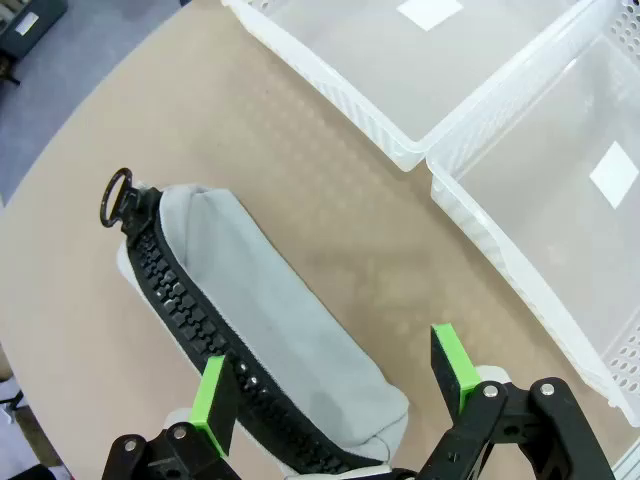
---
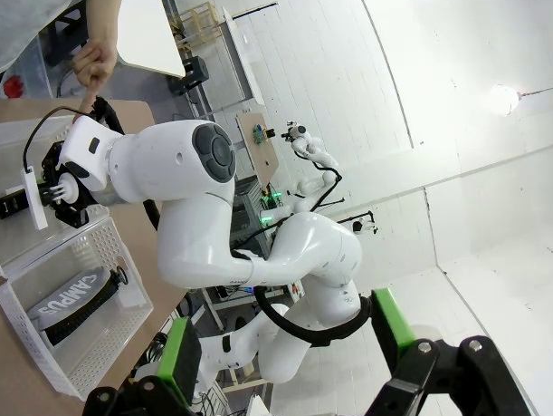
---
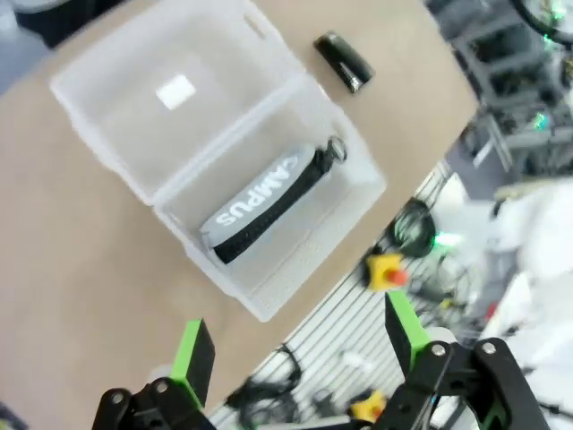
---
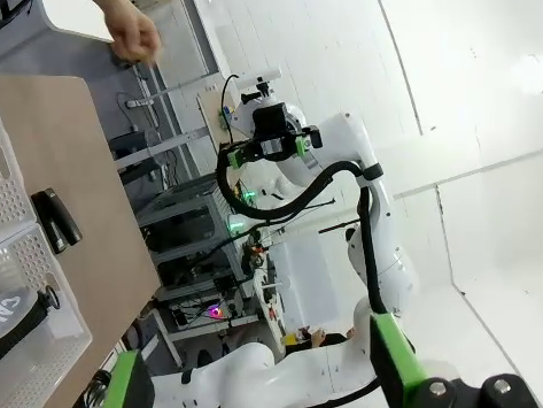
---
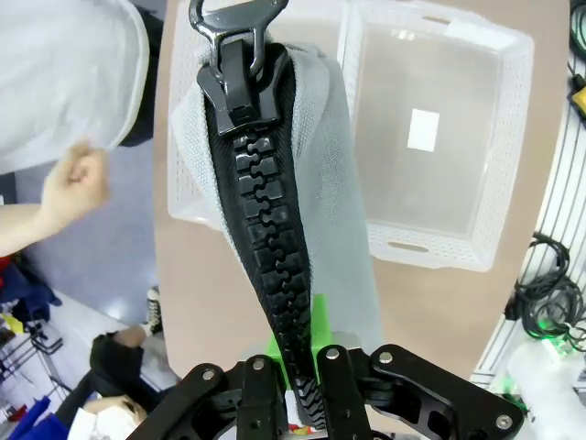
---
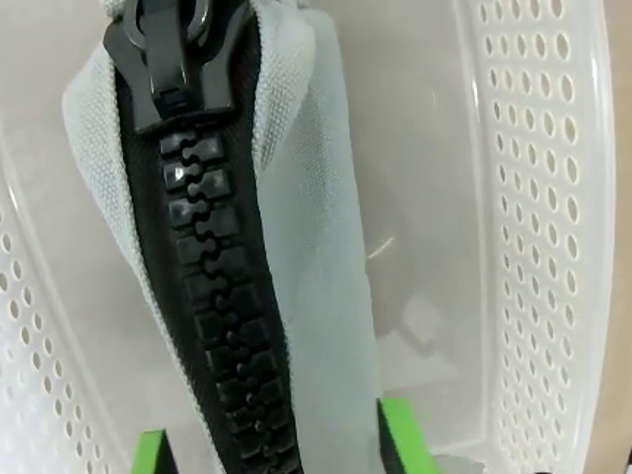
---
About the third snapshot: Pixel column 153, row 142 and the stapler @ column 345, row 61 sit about 33.9cm from each other.
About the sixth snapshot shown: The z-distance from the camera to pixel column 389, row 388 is 23.4cm.
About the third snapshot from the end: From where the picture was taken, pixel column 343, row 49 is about 376.2cm away.
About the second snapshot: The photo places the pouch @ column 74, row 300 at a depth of 45.4cm.
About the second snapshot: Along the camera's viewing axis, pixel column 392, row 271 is 436.6cm out.
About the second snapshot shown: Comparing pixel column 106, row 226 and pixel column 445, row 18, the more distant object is pixel column 445, row 18.
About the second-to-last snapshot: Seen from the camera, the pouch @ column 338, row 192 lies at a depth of 14.6cm.
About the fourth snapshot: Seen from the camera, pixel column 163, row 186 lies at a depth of 349.0cm.
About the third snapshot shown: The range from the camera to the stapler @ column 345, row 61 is 50.5cm.
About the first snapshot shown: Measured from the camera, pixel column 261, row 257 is 24.4cm away.
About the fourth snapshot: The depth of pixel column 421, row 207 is 413.5cm.
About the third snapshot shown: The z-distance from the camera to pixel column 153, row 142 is 42.1cm.
